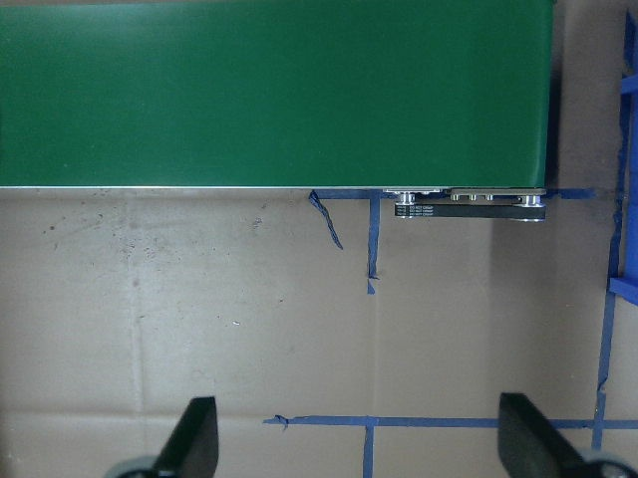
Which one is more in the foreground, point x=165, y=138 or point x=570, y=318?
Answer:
point x=165, y=138
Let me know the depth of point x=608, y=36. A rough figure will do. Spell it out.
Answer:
forty-three centimetres
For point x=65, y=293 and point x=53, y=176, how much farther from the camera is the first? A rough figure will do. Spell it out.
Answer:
nine centimetres
